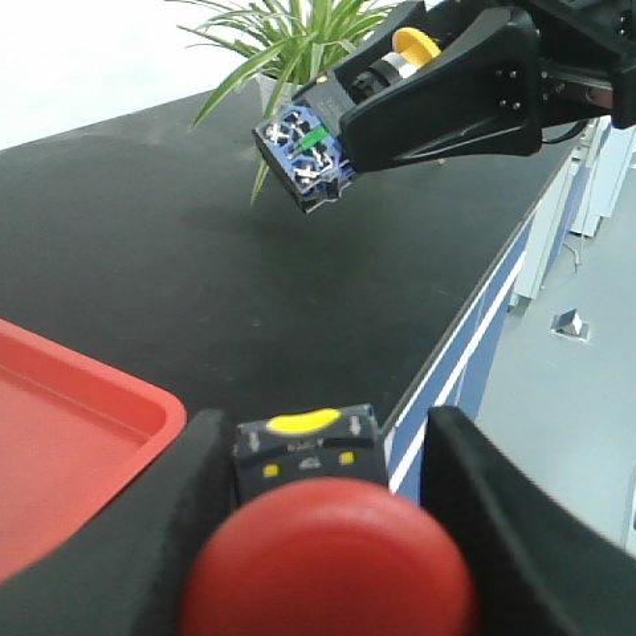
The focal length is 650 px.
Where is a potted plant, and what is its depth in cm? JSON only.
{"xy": [288, 40], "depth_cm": 94.7}
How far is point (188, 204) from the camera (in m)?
0.891
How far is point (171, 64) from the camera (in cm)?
128.4
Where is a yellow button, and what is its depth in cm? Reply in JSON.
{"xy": [306, 423], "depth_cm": 12.6}
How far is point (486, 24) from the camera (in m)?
0.232
